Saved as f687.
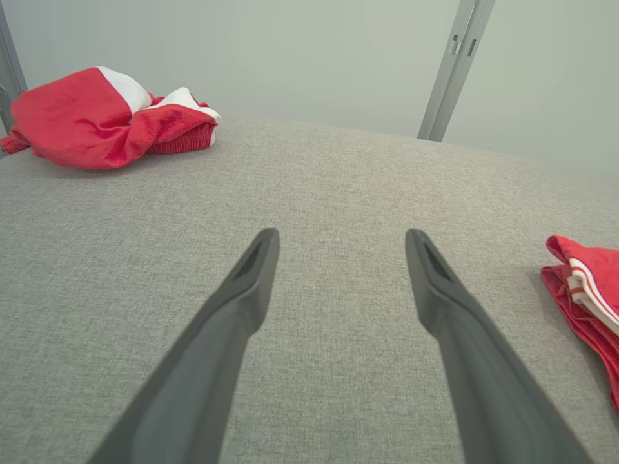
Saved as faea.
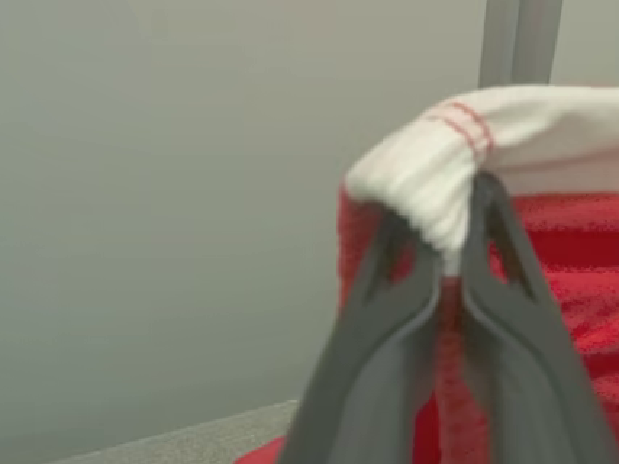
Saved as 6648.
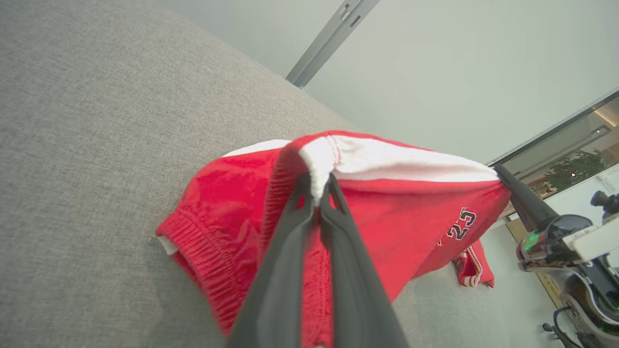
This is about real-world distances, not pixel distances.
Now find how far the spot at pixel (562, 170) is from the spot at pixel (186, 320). The direct distance between the spot at pixel (186, 320) and the spot at pixel (562, 170) works out to 4482 mm.
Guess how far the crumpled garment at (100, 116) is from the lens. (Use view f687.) The z-distance from the camera to the crumpled garment at (100, 116) is 284 mm.
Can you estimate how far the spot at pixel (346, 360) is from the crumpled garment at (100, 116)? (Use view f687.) The estimated distance from the spot at pixel (346, 360) to the crumpled garment at (100, 116) is 291 mm.
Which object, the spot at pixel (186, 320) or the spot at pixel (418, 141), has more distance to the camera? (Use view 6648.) Of the spot at pixel (186, 320) and the spot at pixel (418, 141), the one sitting further away is the spot at pixel (418, 141).
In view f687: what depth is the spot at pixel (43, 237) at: The camera is separated from the spot at pixel (43, 237) by 224 mm.
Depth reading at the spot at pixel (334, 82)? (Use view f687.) The spot at pixel (334, 82) is at a depth of 673 mm.
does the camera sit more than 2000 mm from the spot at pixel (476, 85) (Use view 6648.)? No.
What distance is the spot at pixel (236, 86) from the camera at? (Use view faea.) The distance from the camera to the spot at pixel (236, 86) comes out to 393 mm.
